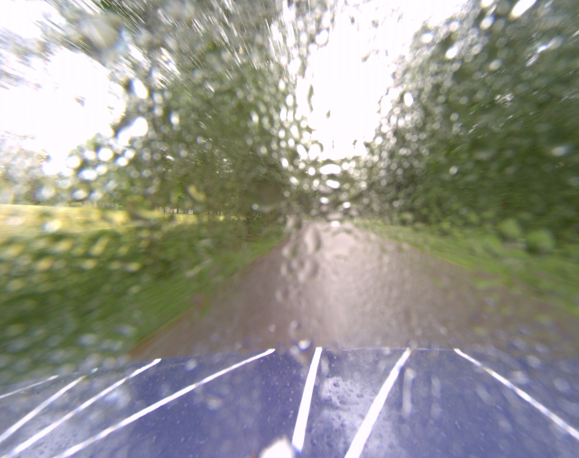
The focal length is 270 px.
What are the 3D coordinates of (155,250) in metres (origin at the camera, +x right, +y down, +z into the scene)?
(-3.17, 0.49, 7.00)

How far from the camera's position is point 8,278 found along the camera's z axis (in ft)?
18.7

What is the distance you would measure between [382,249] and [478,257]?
4.41 meters

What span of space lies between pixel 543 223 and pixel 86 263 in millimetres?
16192

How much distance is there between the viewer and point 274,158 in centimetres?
1183

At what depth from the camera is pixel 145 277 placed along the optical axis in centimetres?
688

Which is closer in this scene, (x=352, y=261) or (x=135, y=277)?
(x=135, y=277)

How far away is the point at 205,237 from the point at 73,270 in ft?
20.1

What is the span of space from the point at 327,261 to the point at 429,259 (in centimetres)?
361

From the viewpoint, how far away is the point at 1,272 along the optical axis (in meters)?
5.75

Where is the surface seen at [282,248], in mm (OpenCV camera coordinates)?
(-221, 891, 12994)

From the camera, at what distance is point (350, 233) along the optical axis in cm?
1908

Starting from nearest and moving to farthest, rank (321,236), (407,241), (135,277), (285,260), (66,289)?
(66,289), (135,277), (285,260), (407,241), (321,236)

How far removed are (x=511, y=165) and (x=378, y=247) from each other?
28.7 ft

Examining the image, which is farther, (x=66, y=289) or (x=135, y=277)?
(x=135, y=277)

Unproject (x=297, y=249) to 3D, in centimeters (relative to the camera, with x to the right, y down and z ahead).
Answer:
(48, 90, 1195)

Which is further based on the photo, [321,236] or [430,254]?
[321,236]

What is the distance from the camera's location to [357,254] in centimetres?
1019

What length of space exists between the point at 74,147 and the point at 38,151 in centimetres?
1306

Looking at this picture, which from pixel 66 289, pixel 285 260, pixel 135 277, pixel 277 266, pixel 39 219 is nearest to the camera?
pixel 66 289

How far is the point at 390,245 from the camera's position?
12547 mm

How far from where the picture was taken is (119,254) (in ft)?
23.2

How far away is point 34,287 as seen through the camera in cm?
552
